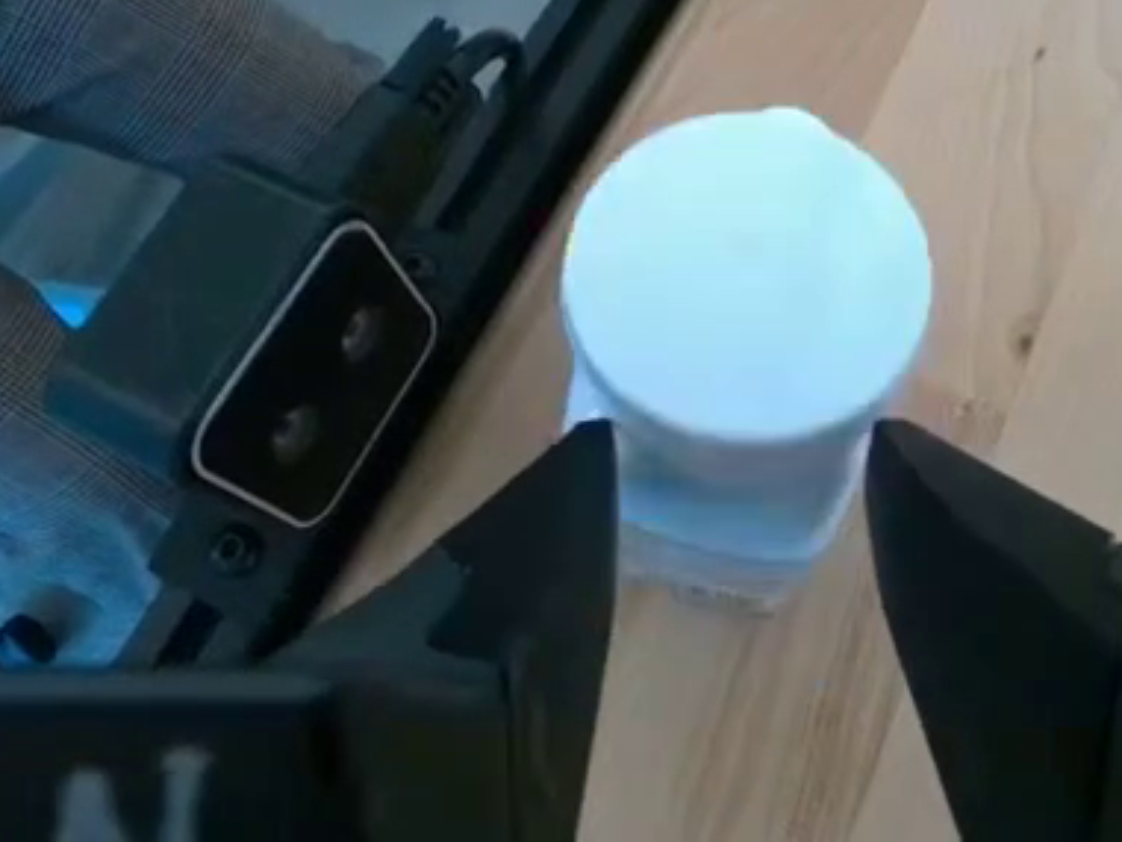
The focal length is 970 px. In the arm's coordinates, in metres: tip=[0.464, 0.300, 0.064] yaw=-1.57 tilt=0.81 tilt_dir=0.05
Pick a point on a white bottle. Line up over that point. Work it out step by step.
White bottle: at (746, 345)
Spot straight below the gripper: (757, 478)
Offset right in the picture ≈ -0.001 m
Offset up in the picture ≈ 0.011 m
Picture right, in the arm's axes = (cos(yaw), sin(yaw)) = (cos(-1.57), sin(-1.57)) = (0.001, -1.000)
Picture up, in the arm's axes = (-sin(yaw), cos(yaw)) = (1.000, 0.001)
Move = offset right × picture right + offset up × picture up = -0.001 × (0.001, -1.000) + 0.011 × (1.000, 0.001) = (0.011, 0.001) m
Goal = tip + move = (0.464, 0.300) + (0.011, 0.001) = (0.475, 0.301) m
Length of the move = √(0.011² + 0.001²) = 0.011 m
Lined up to begin with (within 0.02 m)? 0.011 < 0.02, so yes
